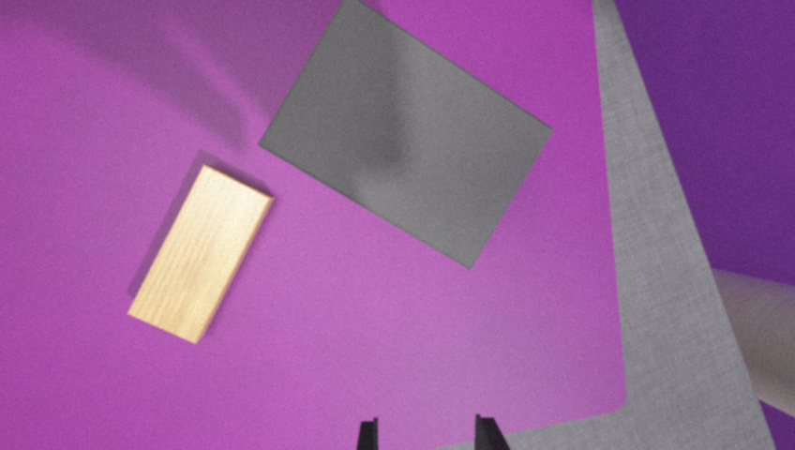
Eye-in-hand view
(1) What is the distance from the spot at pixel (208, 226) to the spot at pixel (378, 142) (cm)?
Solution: Approx. 13.3 centimetres
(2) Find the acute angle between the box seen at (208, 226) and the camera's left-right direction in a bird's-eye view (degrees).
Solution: Approx. 62°
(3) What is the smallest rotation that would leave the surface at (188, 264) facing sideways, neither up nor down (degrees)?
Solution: Approx. 90°
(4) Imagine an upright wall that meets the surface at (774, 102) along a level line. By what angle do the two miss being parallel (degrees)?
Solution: Approx. 0°
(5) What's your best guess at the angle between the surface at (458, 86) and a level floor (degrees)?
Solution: Approx. 0°
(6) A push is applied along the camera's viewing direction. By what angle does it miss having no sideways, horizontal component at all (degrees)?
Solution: Approx. 8°
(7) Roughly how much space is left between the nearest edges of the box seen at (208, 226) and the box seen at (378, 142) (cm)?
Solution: Approx. 2.0 centimetres
